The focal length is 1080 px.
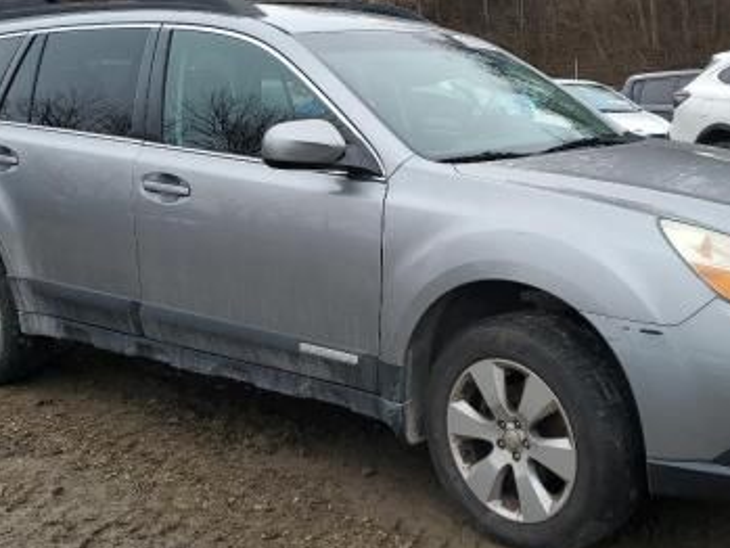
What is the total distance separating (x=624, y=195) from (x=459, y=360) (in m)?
0.73

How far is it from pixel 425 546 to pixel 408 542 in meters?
0.06

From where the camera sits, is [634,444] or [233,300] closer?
[634,444]

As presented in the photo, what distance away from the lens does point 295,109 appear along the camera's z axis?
13.0 feet

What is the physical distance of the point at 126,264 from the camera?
4442mm

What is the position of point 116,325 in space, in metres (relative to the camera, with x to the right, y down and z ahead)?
(-1.03, 0.22, 4.59)

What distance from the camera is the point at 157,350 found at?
4470 millimetres

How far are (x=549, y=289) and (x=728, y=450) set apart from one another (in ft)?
2.27

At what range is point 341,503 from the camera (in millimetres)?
3871

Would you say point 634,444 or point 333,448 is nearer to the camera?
point 634,444

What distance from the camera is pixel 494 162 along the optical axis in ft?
12.1

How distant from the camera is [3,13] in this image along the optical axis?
5.49 metres

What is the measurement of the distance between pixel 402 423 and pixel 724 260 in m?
1.23

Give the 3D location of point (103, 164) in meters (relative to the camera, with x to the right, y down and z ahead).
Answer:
(-1.06, -0.45, 4.50)

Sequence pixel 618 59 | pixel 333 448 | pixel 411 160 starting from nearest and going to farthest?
pixel 411 160, pixel 333 448, pixel 618 59

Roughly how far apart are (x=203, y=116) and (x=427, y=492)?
1.68 metres

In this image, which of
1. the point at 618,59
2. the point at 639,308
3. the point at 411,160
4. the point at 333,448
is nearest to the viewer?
the point at 639,308

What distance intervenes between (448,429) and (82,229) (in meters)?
1.92

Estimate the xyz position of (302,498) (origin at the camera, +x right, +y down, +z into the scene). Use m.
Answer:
(-0.23, 0.81, 3.91)

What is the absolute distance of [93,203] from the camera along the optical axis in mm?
4523

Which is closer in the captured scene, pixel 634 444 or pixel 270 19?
pixel 634 444

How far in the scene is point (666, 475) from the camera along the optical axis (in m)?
3.05

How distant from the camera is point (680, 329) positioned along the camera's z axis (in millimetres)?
2964
